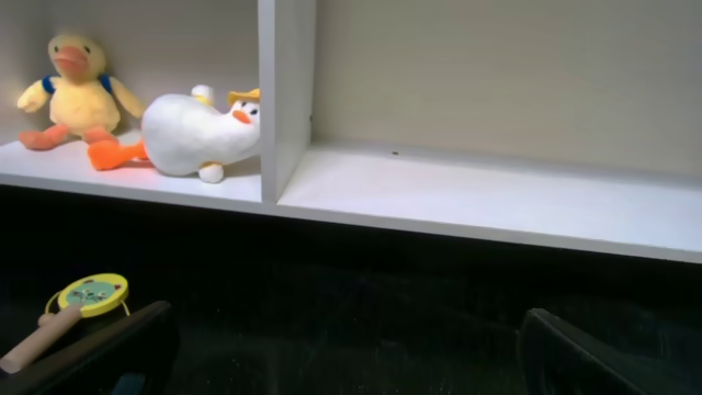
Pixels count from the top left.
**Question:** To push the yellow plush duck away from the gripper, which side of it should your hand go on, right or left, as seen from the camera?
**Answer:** Right.

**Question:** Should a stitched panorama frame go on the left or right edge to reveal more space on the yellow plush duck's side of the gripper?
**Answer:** Left.

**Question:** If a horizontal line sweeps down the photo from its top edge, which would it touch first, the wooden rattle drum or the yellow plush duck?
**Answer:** The yellow plush duck.

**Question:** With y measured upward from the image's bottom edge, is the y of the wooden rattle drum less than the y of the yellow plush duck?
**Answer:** Yes.

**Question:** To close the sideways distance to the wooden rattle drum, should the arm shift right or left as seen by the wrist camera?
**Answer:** Left.

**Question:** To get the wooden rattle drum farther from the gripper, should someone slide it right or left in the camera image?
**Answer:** Left.

